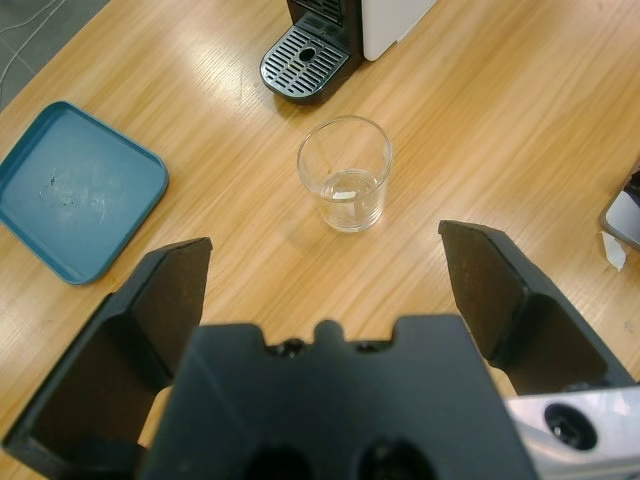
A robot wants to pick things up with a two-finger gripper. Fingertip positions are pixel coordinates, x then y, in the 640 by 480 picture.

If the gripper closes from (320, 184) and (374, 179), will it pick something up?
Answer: No

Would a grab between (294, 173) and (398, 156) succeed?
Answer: Yes

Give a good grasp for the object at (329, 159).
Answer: [[293, 176], [398, 155]]

